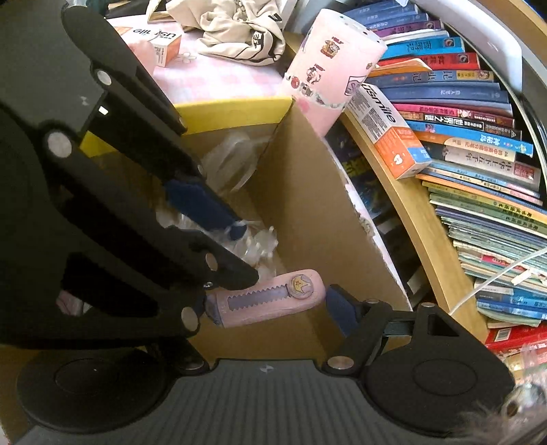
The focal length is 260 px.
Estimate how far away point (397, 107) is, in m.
0.307
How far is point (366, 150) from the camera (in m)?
0.307
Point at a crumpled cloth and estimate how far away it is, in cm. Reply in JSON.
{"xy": [239, 30], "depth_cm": 33.1}
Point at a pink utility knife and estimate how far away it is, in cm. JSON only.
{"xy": [273, 297], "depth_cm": 13.7}
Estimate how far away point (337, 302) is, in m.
0.119
